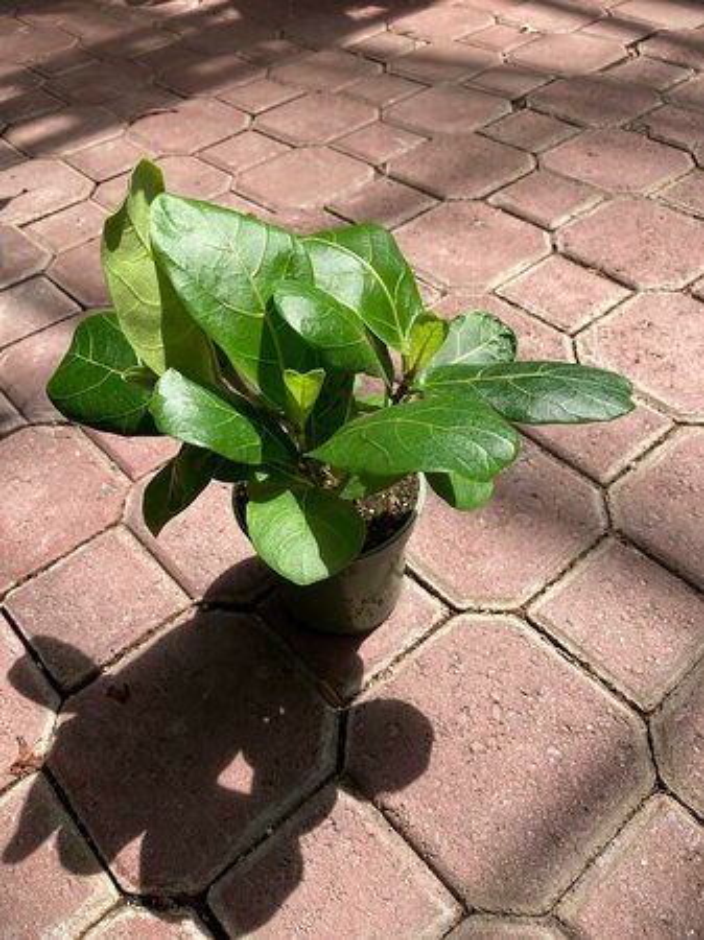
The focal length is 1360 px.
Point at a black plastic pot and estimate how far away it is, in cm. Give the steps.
Location: (352, 585)
Edges: (289, 611), (404, 562)
Apparent span = sqrt((404 - 289)^2 + (611 - 562)^2) = 125 px
True span ≈ 8.4 cm
Depth = focal length * true span / apparent span = 1360 * 8.4 / 125 = 91.4 cm
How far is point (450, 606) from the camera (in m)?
0.975
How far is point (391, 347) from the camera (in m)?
0.813
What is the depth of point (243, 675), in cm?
94.6
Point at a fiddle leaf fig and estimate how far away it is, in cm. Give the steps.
Location: (299, 374)
Edges: (86, 320), (625, 412)
Apparent span = sqrt((625 - 86)^2 + (412 - 320)^2) = 547 px
True span ≈ 31.0 cm
Depth = focal length * true span / apparent span = 1360 * 31.0 / 547 = 77.1 cm
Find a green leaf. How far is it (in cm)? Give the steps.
Location: (149, 287)
Edges: (136, 166), (174, 366)
Apparent span = sqrt((174 - 136)^2 + (366 - 166)^2) = 204 px
True span ≈ 11.6 cm
Depth = focal length * true span / apparent span = 1360 * 11.6 / 204 = 77.3 cm
